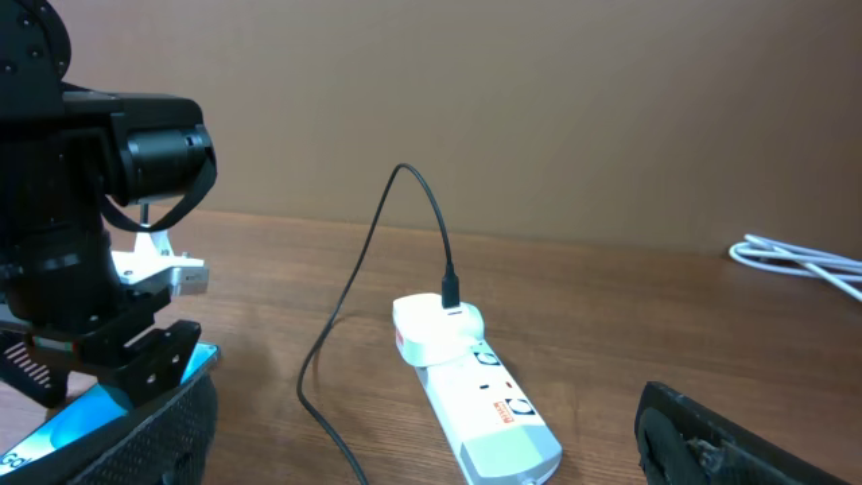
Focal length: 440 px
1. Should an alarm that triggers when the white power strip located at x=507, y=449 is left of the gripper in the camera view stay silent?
yes
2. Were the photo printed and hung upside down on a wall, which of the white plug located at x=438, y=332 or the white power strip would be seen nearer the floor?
the white plug
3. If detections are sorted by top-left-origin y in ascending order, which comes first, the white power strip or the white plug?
the white plug
